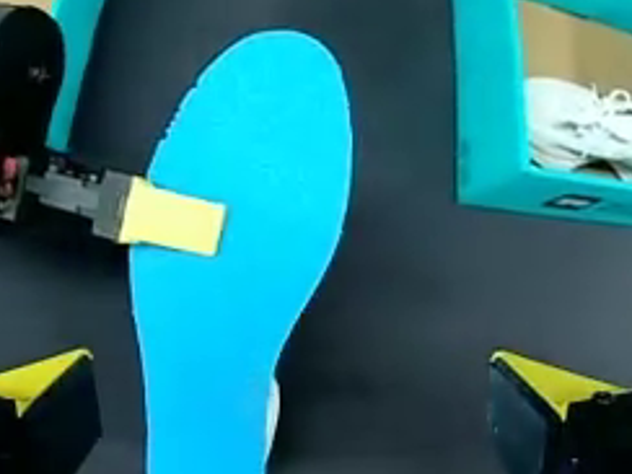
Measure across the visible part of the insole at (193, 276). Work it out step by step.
True span: about 7.8 cm
Edges: (130, 259), (305, 308)
Span in the image = sqrt((305 - 130)^2 + (308 - 259)^2) = 182 px
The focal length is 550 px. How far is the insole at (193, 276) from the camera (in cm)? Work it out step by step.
Distance = focal length * true span / span in the image = 550 * 7.8 / 182 = 23.6 cm
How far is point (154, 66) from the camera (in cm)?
56.4
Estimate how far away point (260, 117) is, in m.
0.23
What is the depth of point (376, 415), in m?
0.50
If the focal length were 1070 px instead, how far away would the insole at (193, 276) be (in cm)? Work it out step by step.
Distance = focal length * true span / span in the image = 1070 * 7.8 / 182 = 45.9 cm
